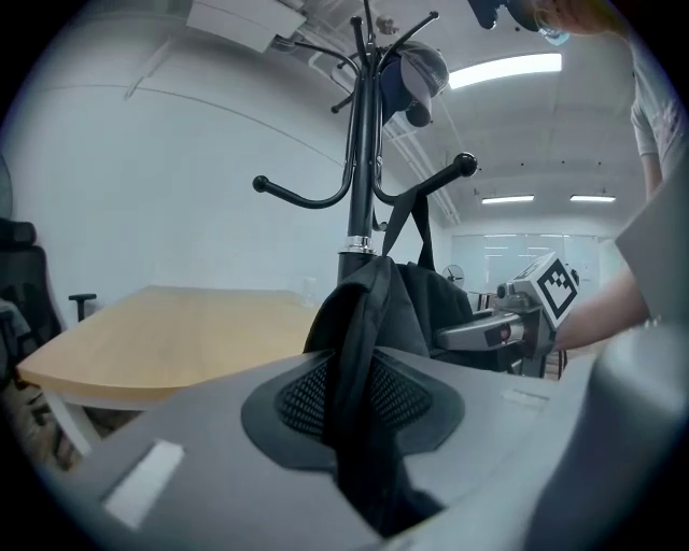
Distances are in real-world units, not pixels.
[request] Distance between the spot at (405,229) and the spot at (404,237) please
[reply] Around 0.15 m.
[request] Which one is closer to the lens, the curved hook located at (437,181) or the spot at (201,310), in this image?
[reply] That's the curved hook located at (437,181).
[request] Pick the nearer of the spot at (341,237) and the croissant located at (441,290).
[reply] I can't spot any croissant.
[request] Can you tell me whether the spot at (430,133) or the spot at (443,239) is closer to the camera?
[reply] The spot at (430,133), by the look of it.
